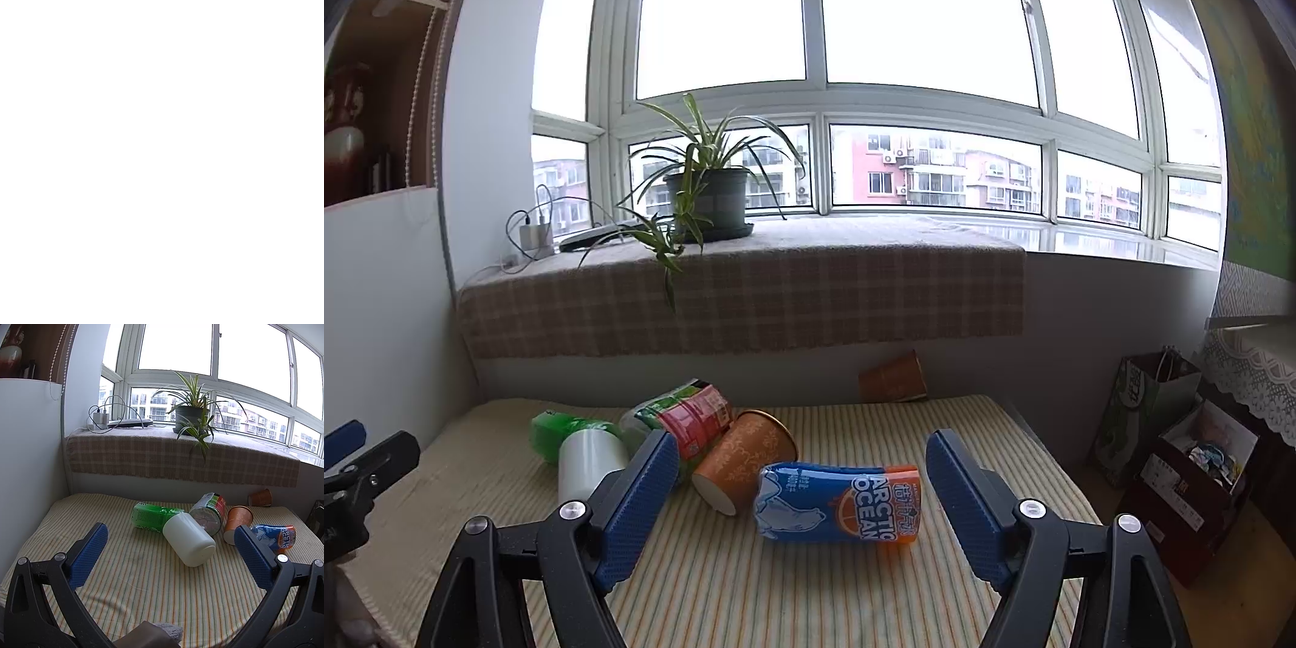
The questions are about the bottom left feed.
Estimate depth: pixel (182, 357). Reply in plain English.
Answer: Somewhere near 89 cm.
Which one is farther, camera-wise: pixel (178, 584) or the green bottle near (154, 517)? Reply in plain English.
Answer: The green bottle near (154, 517) is deeper.
Verify: pixel (104, 553) has smaller depth from the camera than pixel (166, 541).
Answer: Yes.
How much extra depth does pixel (228, 427) have over the striped table near (131, 585)? Reply in plain English.
Answer: By about 93 cm.
How far would I have to move to get from the striped table near (131, 585) to the white cup near (189, 540) in a straight line? Reply in plain English.
Answer: Just about 13 cm.
From the camera, how far is the white cup near (189, 540)? Reply in plain English.
Answer: It's 26 cm away.
